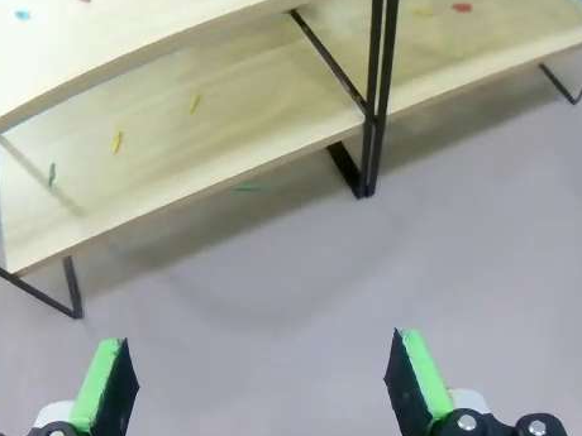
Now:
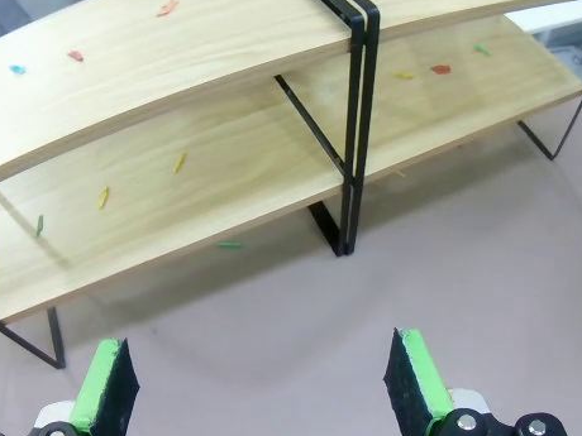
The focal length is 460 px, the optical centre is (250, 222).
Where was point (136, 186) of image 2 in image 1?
[149, 129]
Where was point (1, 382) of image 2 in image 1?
[18, 336]
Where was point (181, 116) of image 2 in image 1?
[194, 57]
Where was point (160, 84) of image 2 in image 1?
[171, 20]
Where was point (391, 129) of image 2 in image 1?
[413, 67]
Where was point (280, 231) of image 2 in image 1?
[298, 173]
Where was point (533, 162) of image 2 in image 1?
[555, 106]
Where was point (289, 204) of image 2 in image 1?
[307, 144]
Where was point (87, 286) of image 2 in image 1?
[102, 234]
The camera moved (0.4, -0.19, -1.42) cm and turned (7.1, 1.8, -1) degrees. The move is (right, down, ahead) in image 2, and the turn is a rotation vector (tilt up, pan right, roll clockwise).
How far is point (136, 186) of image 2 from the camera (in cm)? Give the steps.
Same point in image 1: (149, 129)
Lens distortion: small
Corrected for the turn = (149, 129) rotated by (-7.1, -1.8, 1) degrees = (137, 185)
Shift in x = 137 - 136 = 1 px, too small to triangulate
Depth: about 50.3 cm
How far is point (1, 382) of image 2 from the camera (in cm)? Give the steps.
Same point in image 1: (18, 336)
Lens distortion: too large to triangulate
Depth: about 55.2 cm
